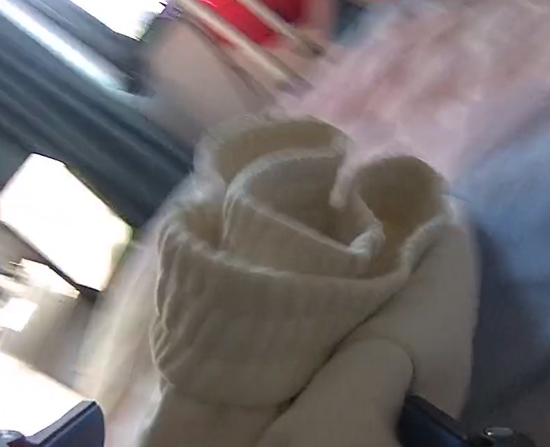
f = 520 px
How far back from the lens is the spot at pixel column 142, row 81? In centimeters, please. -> 184.7 centimeters
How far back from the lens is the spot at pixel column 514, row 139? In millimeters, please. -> 314 millimeters
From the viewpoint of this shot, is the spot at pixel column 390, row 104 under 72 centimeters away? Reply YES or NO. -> YES
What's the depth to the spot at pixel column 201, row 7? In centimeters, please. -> 113.8 centimeters
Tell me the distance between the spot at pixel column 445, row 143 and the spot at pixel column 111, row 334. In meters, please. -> 0.525 meters
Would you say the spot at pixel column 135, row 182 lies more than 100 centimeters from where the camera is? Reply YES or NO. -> YES
